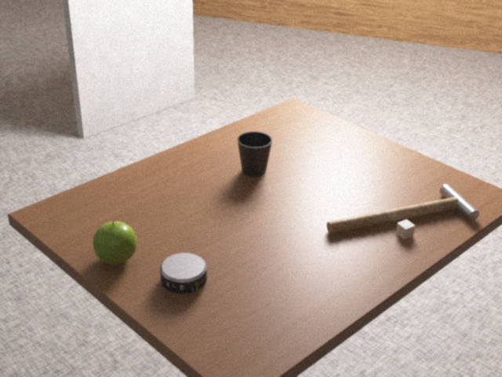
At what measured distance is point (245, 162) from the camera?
1650mm

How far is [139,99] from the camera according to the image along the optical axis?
3340mm

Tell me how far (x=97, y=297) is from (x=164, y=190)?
0.35 metres

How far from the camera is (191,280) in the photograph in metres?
1.30

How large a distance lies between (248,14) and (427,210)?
10.629 ft

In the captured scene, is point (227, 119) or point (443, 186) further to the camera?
point (227, 119)

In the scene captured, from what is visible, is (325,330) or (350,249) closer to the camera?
(325,330)

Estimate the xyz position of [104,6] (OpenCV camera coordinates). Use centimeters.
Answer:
(-60.4, -74.9, 301.3)

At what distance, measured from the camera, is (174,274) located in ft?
4.28

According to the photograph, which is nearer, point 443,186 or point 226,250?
point 226,250

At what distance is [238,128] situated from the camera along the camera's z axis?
187.2 centimetres

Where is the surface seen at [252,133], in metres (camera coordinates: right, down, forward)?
(0.003, -0.125, 1.680)

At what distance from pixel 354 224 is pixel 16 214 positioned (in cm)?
69.9

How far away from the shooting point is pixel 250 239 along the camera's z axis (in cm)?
146.1

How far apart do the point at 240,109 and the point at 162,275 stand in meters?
2.25

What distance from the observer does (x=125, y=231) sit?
1.35 m

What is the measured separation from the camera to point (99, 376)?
2.03 m
